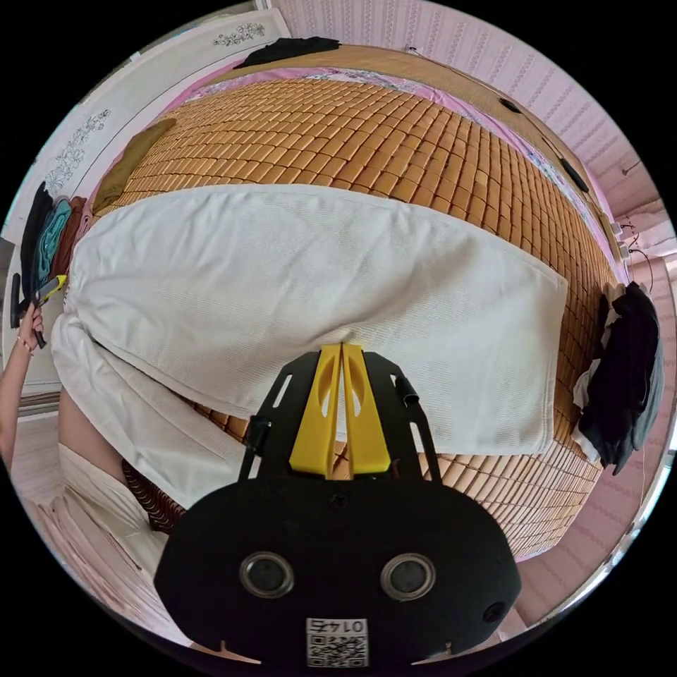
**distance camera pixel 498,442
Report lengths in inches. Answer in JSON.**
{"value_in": 6.3}

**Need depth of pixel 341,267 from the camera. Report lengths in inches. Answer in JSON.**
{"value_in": 6.5}

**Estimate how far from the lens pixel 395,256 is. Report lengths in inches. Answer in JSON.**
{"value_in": 6.4}

